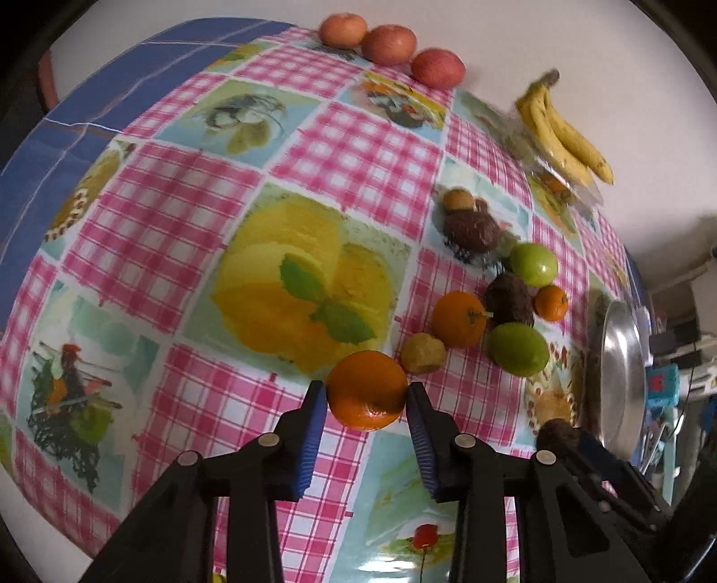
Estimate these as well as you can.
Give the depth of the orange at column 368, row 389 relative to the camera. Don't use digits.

Eleven centimetres

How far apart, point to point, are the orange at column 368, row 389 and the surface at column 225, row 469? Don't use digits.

Six centimetres

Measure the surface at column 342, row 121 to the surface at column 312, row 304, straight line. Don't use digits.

Eighteen centimetres

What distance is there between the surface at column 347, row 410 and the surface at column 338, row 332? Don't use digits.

Six centimetres

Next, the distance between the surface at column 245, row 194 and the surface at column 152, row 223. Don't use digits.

Seven centimetres

